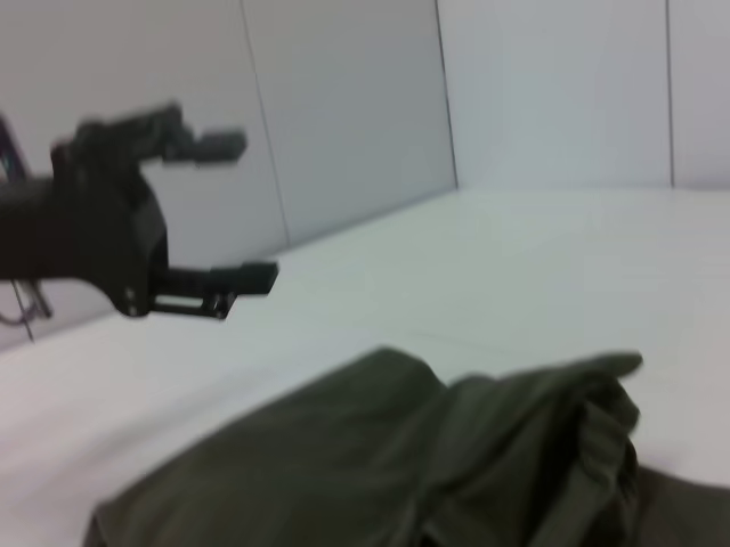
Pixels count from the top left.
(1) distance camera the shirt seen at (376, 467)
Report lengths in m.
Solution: 0.372 m
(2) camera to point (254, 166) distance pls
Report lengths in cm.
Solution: 103.4 cm
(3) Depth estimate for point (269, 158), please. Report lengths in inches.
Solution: 41.4 in
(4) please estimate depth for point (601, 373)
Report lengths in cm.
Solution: 33.5 cm
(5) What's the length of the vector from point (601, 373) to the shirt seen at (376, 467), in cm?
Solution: 12.7 cm
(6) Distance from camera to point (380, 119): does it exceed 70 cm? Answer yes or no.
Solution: yes
